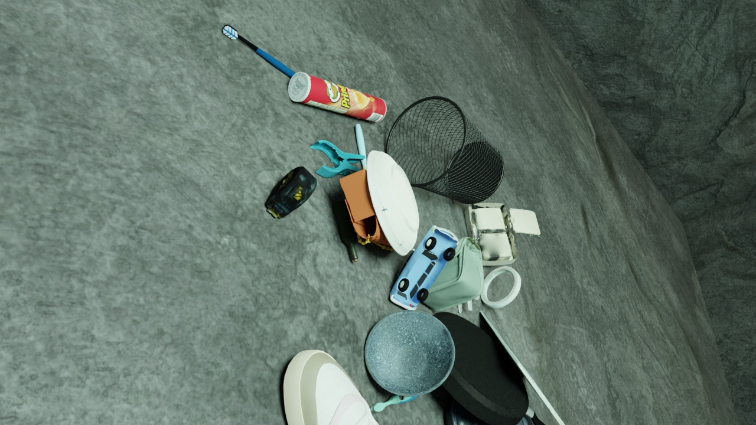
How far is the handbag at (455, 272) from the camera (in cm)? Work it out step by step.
Edge pixels: (476, 245), (434, 311)
Real span across the view ≈ 14.2 cm
Span in the image = √((476 - 434)² + (311 - 245)²) = 78 px
Focal length ≈ 540 px
Distance from the camera = focal length × real span / span in the image = 540 × 14.2 / 78 = 98.3 cm
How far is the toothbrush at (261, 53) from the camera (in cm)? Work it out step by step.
Edge pixels: (223, 26), (292, 76)
Real span across the view ≈ 14.6 cm
Span in the image = √((292 - 223)² + (76 - 26)²) = 85 px
Distance from the camera = focal length × real span / span in the image = 540 × 14.6 / 85 = 92.8 cm
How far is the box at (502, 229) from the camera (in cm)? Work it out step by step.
Edge pixels: (467, 232), (540, 232)
Real span across the view ≈ 16.5 cm
Span in the image = 540 - 467 = 73 px
Distance from the camera = focal length × real span / span in the image = 540 × 16.5 / 73 = 122.1 cm
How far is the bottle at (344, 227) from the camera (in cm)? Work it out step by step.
Edge pixels: (335, 200), (357, 261)
Real span across the view ≈ 10.7 cm
Span in the image = √((357 - 335)² + (261 - 200)²) = 65 px
Distance from the camera = focal length × real span / span in the image = 540 × 10.7 / 65 = 88.9 cm
